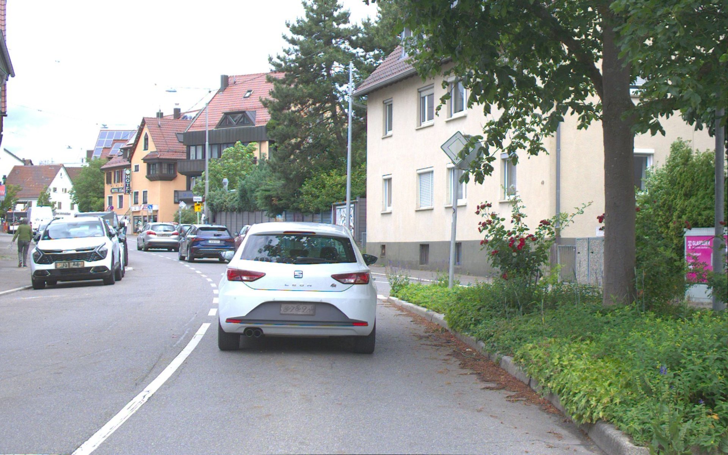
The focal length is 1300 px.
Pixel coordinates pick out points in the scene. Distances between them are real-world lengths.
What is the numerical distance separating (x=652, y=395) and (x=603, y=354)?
5.43 ft

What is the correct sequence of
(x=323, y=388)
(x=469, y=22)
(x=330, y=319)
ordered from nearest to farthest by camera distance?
(x=323, y=388), (x=330, y=319), (x=469, y=22)

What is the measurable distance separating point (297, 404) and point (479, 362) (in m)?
4.07

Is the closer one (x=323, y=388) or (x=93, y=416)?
(x=93, y=416)

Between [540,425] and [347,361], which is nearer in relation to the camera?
[540,425]

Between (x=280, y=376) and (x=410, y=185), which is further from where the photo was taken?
(x=410, y=185)

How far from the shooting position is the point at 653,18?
9.94 m

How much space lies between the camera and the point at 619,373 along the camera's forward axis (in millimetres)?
9000

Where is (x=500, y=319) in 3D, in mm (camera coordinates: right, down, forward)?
(1701, 1173, 15885)

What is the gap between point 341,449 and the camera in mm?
8184

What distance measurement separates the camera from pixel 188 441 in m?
8.42

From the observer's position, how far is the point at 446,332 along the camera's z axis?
56.5ft

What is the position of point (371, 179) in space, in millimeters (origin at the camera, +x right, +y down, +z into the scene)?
(450, -1872, 56939)

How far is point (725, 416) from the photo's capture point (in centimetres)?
785

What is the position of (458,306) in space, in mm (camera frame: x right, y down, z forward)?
(1482, 1262, 19811)

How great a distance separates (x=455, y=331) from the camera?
1721 cm

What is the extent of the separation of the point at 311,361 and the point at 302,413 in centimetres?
358

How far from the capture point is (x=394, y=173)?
162 feet

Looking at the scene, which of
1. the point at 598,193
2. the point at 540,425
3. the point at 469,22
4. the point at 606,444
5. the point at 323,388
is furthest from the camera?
the point at 598,193

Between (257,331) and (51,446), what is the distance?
5.14m

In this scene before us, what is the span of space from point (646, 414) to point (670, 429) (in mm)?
415

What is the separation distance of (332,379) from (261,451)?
3664 mm

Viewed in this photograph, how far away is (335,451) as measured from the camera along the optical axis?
8.12 metres
